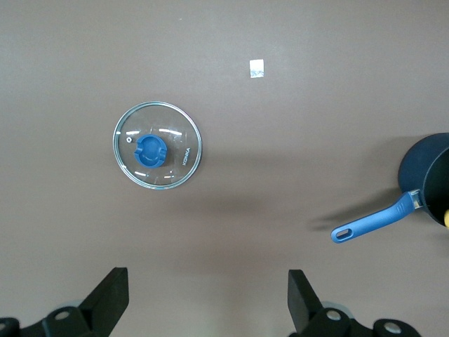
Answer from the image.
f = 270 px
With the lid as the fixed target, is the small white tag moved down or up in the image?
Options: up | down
down
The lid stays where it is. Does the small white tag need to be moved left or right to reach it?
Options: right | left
left
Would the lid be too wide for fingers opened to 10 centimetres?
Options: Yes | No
Yes
